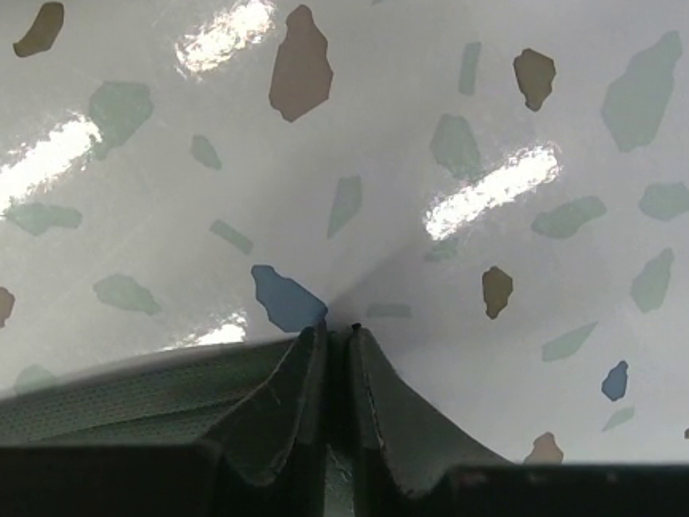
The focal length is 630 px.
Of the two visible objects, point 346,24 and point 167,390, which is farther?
point 167,390

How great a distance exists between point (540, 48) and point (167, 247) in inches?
3.63

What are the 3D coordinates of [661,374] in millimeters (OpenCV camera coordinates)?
(80, 29, 156)

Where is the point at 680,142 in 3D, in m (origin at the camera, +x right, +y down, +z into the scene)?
(0.074, -0.026, 0.137)

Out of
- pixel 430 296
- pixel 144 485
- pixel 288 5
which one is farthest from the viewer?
pixel 430 296

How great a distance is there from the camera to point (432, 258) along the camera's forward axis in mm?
146

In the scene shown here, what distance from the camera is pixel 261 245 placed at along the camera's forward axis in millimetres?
144

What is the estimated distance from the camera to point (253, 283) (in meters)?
0.147

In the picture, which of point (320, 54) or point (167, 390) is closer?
point (320, 54)

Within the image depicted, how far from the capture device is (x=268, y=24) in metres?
0.128

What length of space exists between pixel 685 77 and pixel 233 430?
117 mm

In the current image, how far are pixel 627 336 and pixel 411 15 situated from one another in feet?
0.302

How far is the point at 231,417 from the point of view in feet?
0.298

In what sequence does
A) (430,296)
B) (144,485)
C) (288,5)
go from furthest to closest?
1. (430,296)
2. (288,5)
3. (144,485)

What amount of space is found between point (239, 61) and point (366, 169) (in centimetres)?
3.5

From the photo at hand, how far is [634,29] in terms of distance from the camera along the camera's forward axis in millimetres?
129

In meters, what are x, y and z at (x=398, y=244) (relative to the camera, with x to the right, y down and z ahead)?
(0.012, -0.003, 0.144)

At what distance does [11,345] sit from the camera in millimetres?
152

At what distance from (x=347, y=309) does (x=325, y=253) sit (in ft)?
0.049

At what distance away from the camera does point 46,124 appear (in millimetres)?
134

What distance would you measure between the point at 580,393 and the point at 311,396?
0.276 feet

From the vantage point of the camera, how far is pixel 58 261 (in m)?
0.145

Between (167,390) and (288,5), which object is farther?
(167,390)
